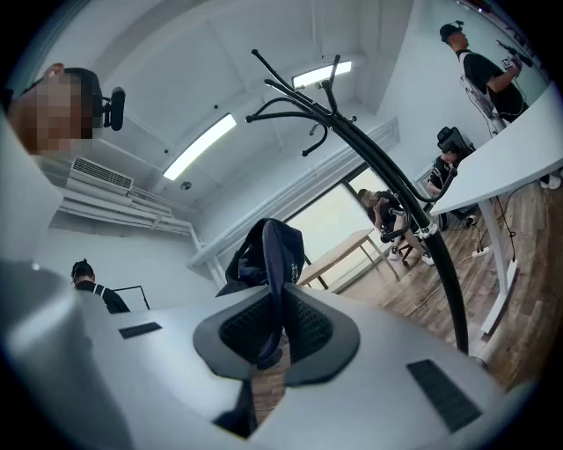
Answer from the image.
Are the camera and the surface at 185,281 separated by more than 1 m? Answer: yes
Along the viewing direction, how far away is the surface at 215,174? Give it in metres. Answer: 2.53
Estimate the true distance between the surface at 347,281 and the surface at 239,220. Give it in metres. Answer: 2.54
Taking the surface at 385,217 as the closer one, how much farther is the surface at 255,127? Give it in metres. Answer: 0.50
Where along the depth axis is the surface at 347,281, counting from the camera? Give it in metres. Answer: 2.46
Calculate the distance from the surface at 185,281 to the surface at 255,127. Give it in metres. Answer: 3.24
